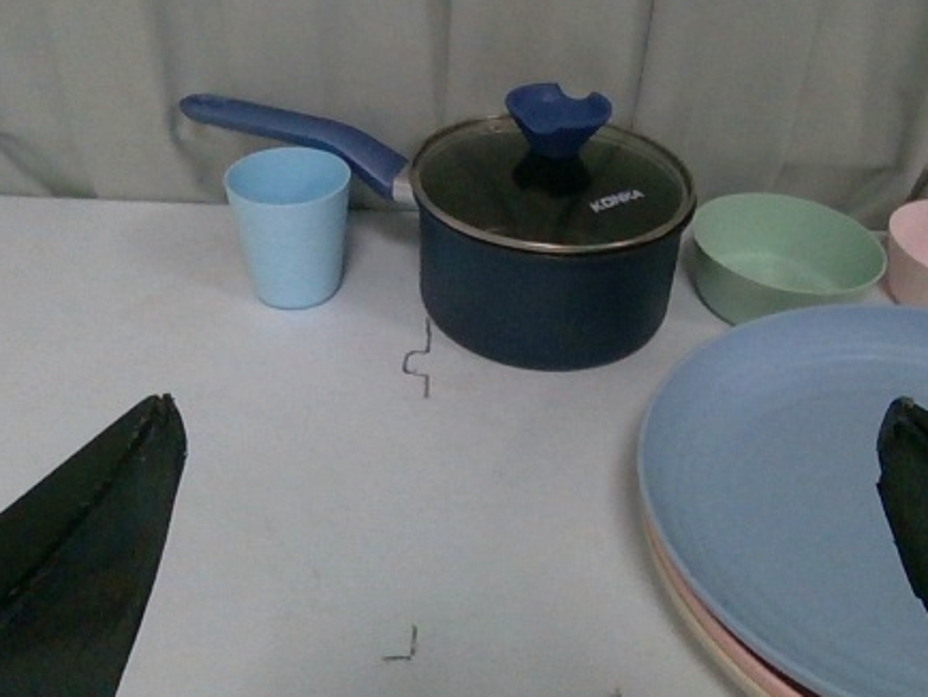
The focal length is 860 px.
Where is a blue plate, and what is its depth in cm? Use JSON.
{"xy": [758, 467], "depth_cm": 42.4}
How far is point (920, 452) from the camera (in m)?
0.092
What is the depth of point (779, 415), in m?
0.449
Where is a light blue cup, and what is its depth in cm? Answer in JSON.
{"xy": [291, 264], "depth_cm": 52.3}
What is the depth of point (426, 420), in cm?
46.5
